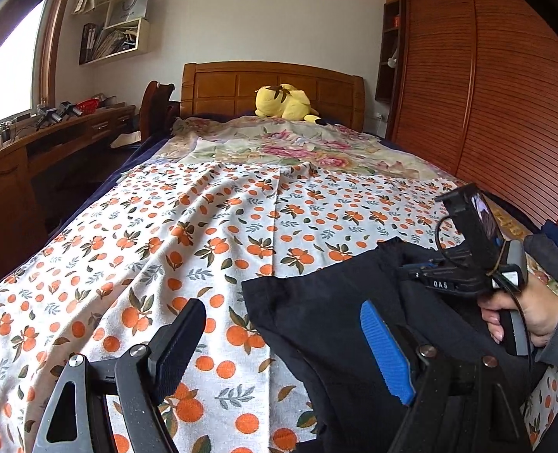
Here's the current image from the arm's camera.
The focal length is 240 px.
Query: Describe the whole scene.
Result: A bed with an orange-and-grey floral sheet fills most of a bedroom, with a dark piece of clothing spread across it and a yellow plush toy near the wooden headboard. A wooden desk stands by the window on the left, and tall wooden wardrobe doors are on the right. Black and blue gripper parts show at the bottom, and a hand holds another black device on the right.
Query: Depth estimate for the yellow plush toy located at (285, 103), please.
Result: 146.4 centimetres
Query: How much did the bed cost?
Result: Can't tell from the photo.
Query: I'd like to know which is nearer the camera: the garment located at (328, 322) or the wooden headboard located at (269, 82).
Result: The garment
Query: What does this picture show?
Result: It shows a bedroom where a dark garment lies on a bed with a floral sheet, with gripper parts in the foreground and a hand holding a black device on the right.
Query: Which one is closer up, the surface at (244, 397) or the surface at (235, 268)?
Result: The surface at (244, 397)
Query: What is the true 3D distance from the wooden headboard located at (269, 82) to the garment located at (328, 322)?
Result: 179.3 centimetres
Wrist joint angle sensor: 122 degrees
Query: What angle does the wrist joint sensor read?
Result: 122 degrees
